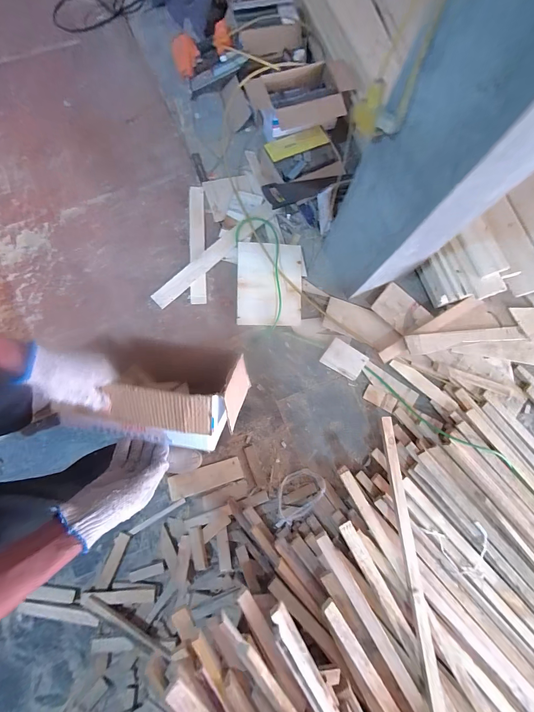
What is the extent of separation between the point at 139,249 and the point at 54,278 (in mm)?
344

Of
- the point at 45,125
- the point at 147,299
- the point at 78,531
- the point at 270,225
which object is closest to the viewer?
the point at 78,531

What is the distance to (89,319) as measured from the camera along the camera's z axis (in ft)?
3.55

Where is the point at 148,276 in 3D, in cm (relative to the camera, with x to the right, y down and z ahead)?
(-47.7, -31.8, 111.8)

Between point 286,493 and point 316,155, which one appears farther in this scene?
point 316,155

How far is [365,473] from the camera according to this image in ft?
3.30

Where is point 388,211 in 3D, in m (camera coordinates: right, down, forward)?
(0.328, -0.390, 0.752)

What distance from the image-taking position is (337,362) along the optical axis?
1.10 metres

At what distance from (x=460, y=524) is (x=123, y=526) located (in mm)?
1129

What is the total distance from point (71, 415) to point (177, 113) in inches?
61.53

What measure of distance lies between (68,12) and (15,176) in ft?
3.63

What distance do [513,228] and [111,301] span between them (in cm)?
159.5

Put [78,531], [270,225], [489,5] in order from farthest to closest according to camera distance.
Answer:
[270,225] > [489,5] > [78,531]

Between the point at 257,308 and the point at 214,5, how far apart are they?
162.8cm

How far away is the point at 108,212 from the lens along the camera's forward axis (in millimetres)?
1194

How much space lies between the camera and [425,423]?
3.384 feet

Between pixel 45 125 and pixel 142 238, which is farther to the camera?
pixel 45 125

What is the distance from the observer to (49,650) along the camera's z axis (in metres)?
0.82

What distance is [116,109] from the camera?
4.511 feet

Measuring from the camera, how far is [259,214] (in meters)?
1.19

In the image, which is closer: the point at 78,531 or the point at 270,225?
the point at 78,531

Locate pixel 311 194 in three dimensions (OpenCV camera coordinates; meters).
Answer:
(0.182, -0.653, 1.130)

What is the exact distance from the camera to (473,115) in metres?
0.47
